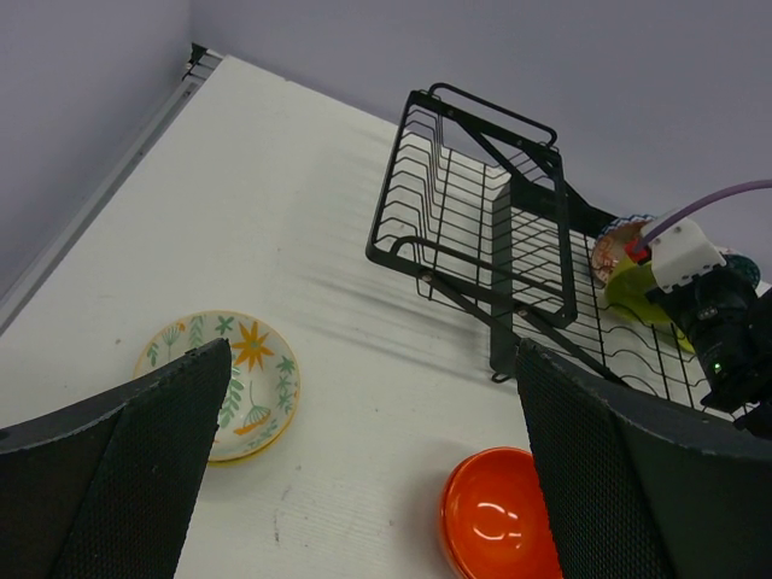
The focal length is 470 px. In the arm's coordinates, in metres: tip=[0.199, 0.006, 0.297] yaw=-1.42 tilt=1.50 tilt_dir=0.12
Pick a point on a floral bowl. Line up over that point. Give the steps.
Floral bowl: at (258, 407)
Where the gripper would land: (259, 538)
Gap right in the image ≈ -0.018 m
Gap up in the image ≈ 0.095 m
Image right, in the arm's axes = (cos(yaw), sin(yaw)) = (cos(-1.42), sin(-1.42)) = (0.150, -0.989)
Image up, in the arm's axes = (-sin(yaw), cos(yaw)) = (0.989, 0.150)
Move = gap right × image right + gap up × image up = -0.018 × (0.150, -0.989) + 0.095 × (0.989, 0.150) = (0.091, 0.032) m
Target = tip + move = (0.199, 0.006) + (0.091, 0.032) = (0.290, 0.038) m
Distance to move = √(0.091² + 0.032²) = 0.096 m
Already lined up (within 0.02 m)? 0.096 ≥ 0.02, so no
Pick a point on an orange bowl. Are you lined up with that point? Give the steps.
Orange bowl: at (497, 536)
Where the gripper would land: (259, 538)
Gap right in the image ≈ 0.193 m
Gap up in the image ≈ 0.006 m
Image right, in the arm's axes = (cos(yaw), sin(yaw)) = (cos(-1.42), sin(-1.42)) = (0.150, -0.989)
Image up, in the arm's axes = (-sin(yaw), cos(yaw)) = (0.989, 0.150)
Move = gap right × image right + gap up × image up = 0.193 × (0.150, -0.989) + 0.006 × (0.989, 0.150) = (0.035, -0.190) m
Target = tip + move = (0.199, 0.006) + (0.035, -0.190) = (0.234, -0.184) m
Distance to move = √(0.035² + (-0.190)²) = 0.193 m
Lined up (within 0.02 m)? 0.193 ≥ 0.02, so no
